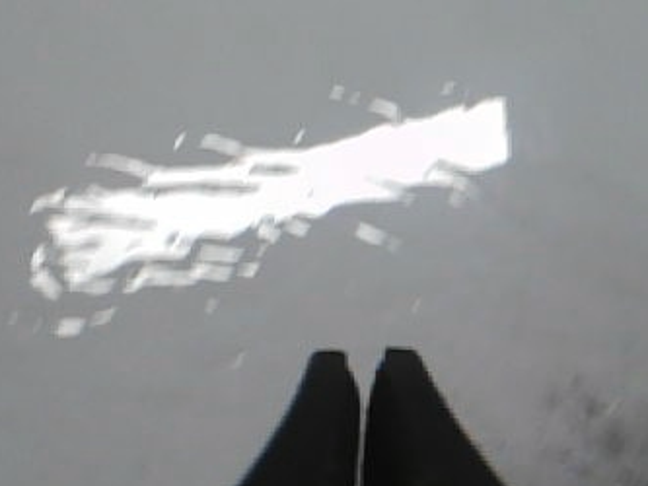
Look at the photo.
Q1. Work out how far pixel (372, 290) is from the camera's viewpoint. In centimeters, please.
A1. 27.9

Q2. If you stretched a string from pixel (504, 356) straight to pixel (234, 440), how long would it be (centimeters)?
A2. 8.2

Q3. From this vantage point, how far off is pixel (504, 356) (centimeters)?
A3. 28.0

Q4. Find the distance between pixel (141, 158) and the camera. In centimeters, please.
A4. 27.9

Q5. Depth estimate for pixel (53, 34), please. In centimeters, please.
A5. 28.9

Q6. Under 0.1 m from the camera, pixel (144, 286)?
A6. no

